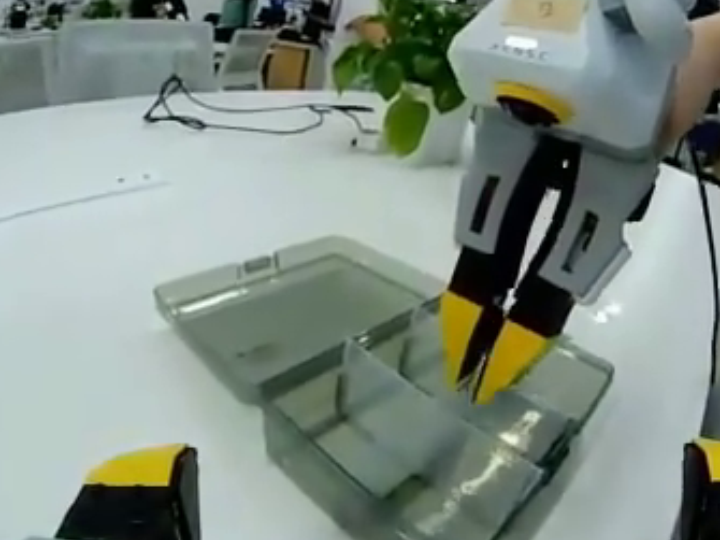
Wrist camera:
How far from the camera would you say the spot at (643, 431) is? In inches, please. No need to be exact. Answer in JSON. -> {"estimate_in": 10}
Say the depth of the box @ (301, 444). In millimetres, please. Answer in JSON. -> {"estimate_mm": 171}
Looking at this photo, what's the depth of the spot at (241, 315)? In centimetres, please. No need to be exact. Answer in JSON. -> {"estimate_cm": 26}
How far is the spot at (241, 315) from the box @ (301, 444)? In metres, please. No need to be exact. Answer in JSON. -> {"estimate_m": 0.11}
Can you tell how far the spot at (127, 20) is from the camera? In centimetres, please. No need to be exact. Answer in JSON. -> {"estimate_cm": 92}
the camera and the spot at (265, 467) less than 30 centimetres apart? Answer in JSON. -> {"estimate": true}
